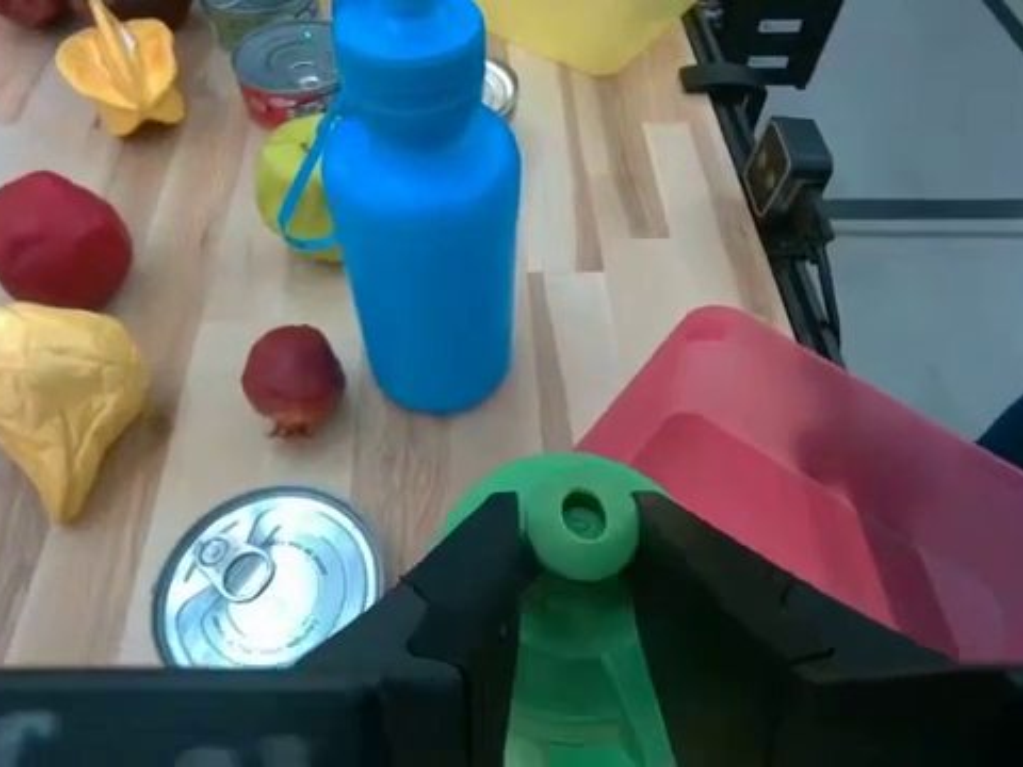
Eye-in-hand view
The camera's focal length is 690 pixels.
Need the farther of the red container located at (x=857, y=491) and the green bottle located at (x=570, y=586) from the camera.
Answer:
The red container
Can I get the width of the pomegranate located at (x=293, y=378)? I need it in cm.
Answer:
About 4.2 cm
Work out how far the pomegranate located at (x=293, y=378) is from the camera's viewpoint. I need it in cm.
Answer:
About 30.8 cm
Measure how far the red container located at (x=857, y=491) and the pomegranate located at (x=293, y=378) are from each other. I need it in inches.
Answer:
About 10.3 in
